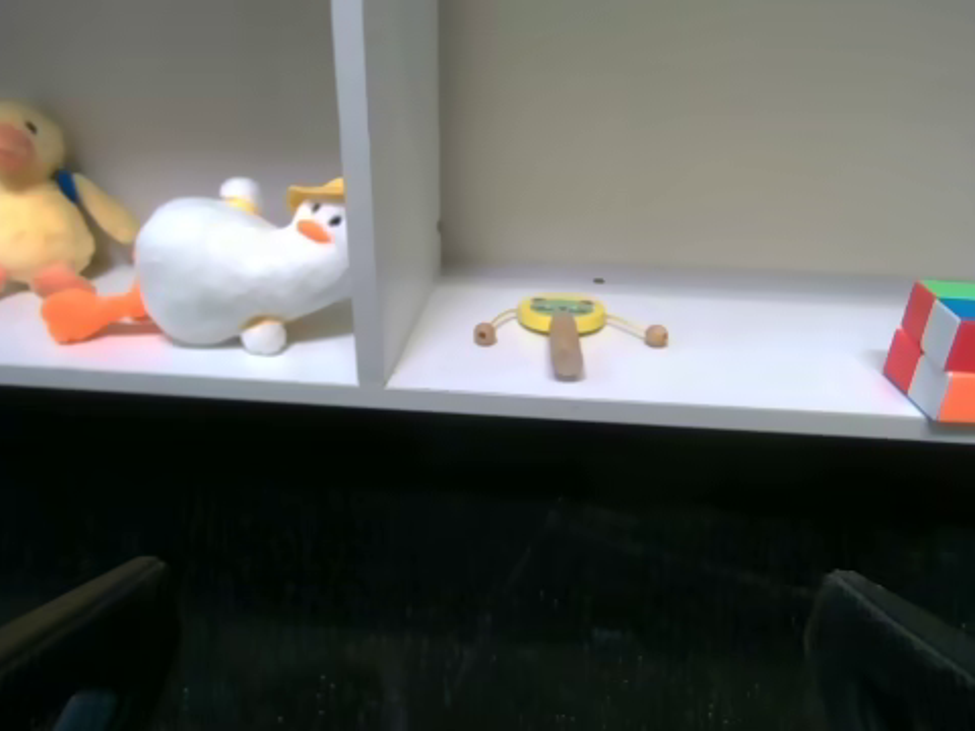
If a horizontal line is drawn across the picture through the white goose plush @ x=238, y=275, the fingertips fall below it.
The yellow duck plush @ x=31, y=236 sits 42.4 centimeters from the gripper's fingertips.
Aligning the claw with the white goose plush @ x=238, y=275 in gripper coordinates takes 12.9 centimeters to the left and 3.8 centimeters down.
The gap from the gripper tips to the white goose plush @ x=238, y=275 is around 26.8 centimeters.
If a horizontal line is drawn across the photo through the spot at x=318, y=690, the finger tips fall above it.
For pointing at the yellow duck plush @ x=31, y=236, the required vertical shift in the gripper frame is down.
